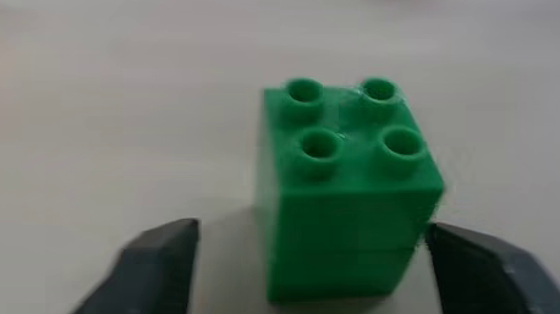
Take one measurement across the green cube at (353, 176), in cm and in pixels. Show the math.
True size ≈ 4.6 cm
Edges: (353, 88), (353, 297)
Apparent size = 297 − 88 = 209 px
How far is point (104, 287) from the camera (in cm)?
7.1
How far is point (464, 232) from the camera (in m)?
0.095
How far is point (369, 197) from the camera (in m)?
0.087
